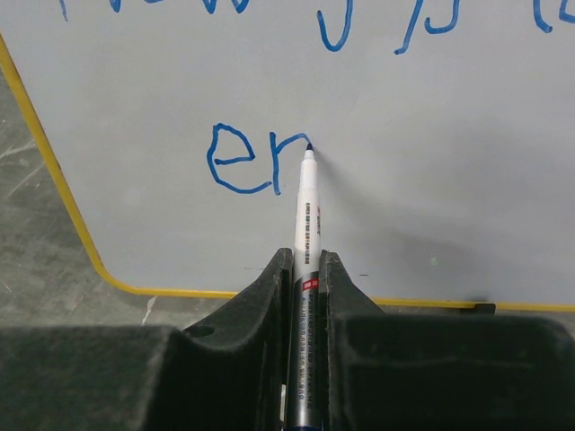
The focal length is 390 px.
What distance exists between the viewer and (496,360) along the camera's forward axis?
0.03 meters

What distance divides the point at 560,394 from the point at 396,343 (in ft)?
0.04

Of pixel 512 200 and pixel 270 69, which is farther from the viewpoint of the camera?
pixel 512 200

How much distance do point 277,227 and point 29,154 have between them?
229mm

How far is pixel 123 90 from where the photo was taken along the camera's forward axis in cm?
18.6

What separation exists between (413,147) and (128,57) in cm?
13.6

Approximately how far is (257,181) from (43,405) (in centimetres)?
18.1

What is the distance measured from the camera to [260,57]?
16.9 centimetres

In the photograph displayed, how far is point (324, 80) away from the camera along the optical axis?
172 millimetres

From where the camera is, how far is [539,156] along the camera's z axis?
7.21 inches

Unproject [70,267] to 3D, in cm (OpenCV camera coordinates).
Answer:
(-16.0, 3.8, 30.6)

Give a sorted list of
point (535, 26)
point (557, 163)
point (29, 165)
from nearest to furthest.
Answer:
point (535, 26)
point (557, 163)
point (29, 165)

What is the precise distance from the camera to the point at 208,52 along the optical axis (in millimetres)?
170

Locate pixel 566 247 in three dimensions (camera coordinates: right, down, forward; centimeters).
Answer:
(16.8, 1.9, 21.8)

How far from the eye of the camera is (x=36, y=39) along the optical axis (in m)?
0.18

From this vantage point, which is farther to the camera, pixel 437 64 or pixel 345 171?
pixel 345 171

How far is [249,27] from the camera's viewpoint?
0.531ft
